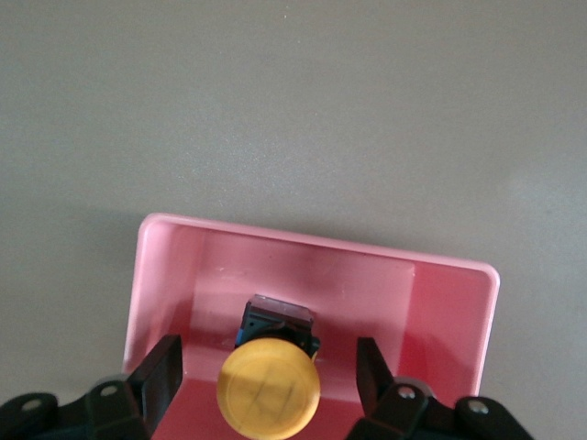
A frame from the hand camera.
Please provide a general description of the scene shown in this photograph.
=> A pink rectangular bin rests on a plain grey surface. Inside or above it is a round yellow object attached to a dark item, and the black fingers of a gripper extend into view from the bottom edge. The upper part of the view is otherwise empty.
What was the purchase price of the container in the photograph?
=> The purchase price cannot be determined from the photograph.
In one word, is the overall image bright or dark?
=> Bright
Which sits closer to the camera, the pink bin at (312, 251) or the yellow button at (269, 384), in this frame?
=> yellow button
